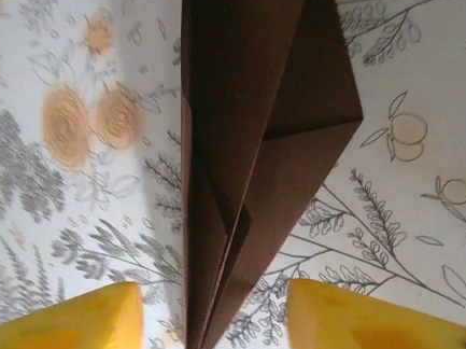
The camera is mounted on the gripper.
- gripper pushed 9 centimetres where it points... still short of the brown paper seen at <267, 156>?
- No.
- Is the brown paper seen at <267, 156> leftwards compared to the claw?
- No.
